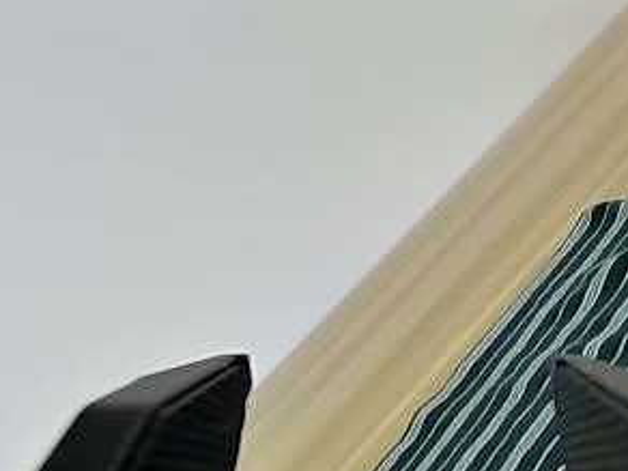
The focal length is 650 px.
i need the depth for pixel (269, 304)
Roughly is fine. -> 67 centimeters from the camera.
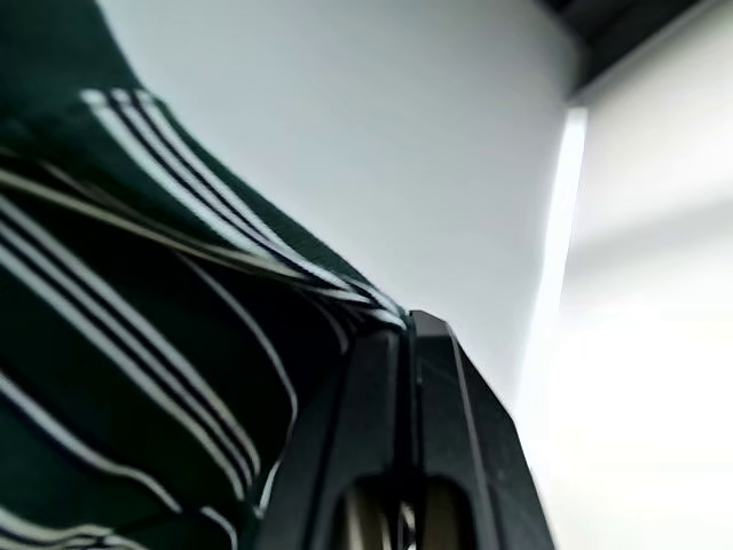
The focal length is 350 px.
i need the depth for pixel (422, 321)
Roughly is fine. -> 8 centimeters from the camera.
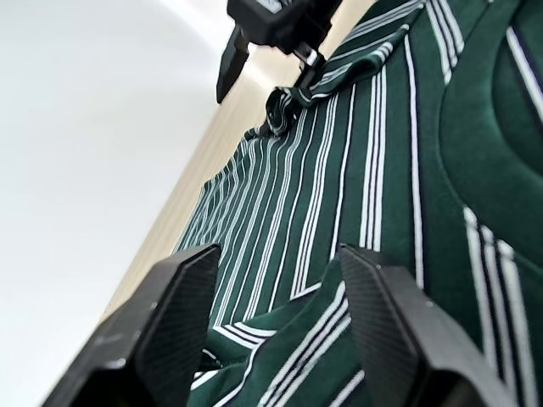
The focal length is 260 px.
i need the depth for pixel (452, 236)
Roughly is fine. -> 10 centimeters from the camera.
